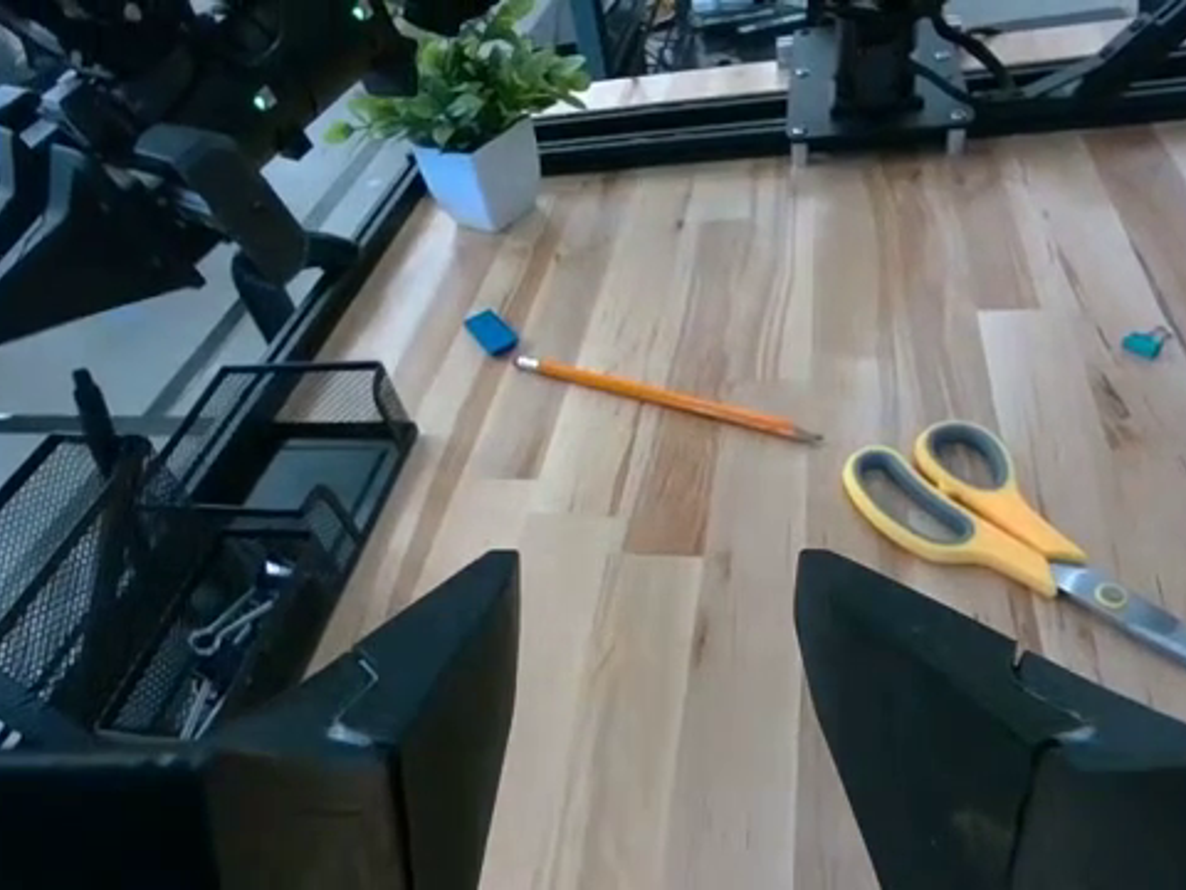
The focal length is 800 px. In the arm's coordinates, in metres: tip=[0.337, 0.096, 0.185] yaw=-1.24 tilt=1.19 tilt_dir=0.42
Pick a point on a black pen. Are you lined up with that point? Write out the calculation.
Black pen: at (97, 458)
Going straight down, the gripper lands: below the picture
Gap right in the picture ≈ -0.243 m
Gap up in the picture ≈ 0.172 m
Picture right, in the arm's axes = (cos(yaw), sin(yaw)) = (cos(-1.24), sin(-1.24)) = (0.325, -0.946)
Picture up, in the arm's axes = (-sin(yaw), cos(yaw)) = (0.946, 0.325)
Move = gap right × picture right + gap up × picture up = -0.243 × (0.325, -0.946) + 0.172 × (0.946, 0.325) = (0.084, 0.286) m
Goal = tip + move = (0.337, 0.096) + (0.084, 0.286) = (0.421, 0.382) m
Length of the move = √(0.084² + 0.286²) = 0.298 m
Lined up (within 0.02 m)? 0.298 ≥ 0.02, so no
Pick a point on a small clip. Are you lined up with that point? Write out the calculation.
Small clip: at (1142, 344)
Going straight down, the gripper lands: below the picture
Gap right in the picture ≈ 0.222 m
Gap up in the picture ≈ 0.256 m
Picture right, in the arm's axes = (cos(yaw), sin(yaw)) = (cos(-1.24), sin(-1.24)) = (0.325, -0.946)
Picture up, in the arm's axes = (-sin(yaw), cos(yaw)) = (0.946, 0.325)
Move = gap right × picture right + gap up × picture up = 0.222 × (0.325, -0.946) + 0.256 × (0.946, 0.325) = (0.314, -0.127) m
Goal = tip + move = (0.337, 0.096) + (0.314, -0.127) = (0.651, -0.031) m
Length of the move = √(0.314² + (-0.127)²) = 0.339 m
Lined up (within 0.02 m)? 0.339 ≥ 0.02, so no
